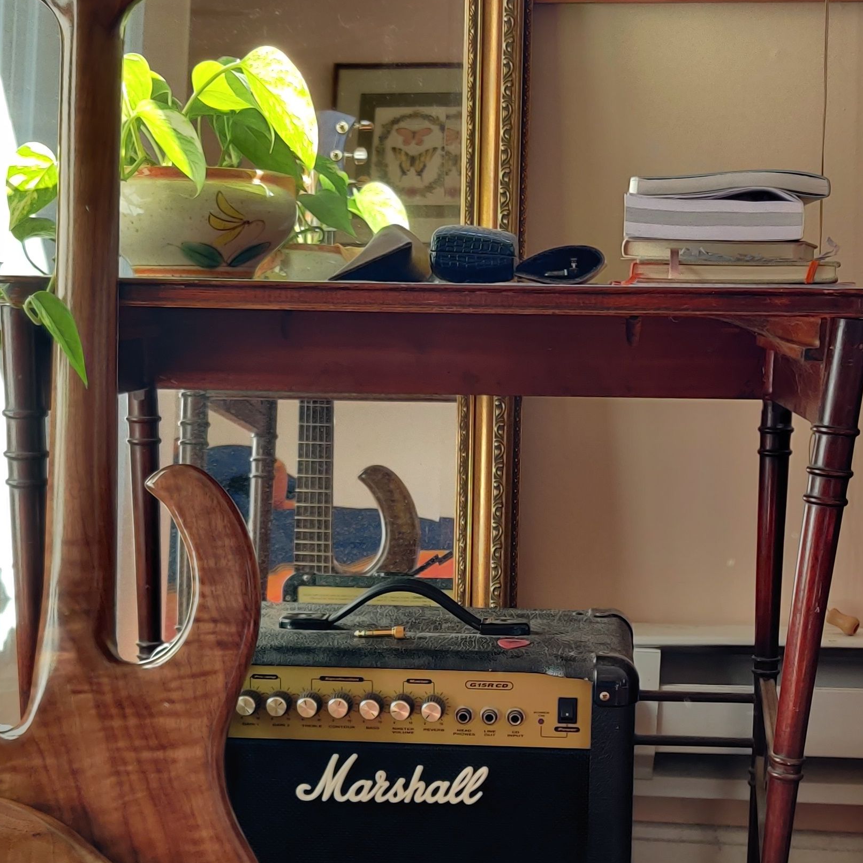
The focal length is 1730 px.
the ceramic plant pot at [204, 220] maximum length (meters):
0.14
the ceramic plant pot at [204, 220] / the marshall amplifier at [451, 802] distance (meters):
0.51
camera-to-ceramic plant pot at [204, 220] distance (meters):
1.39
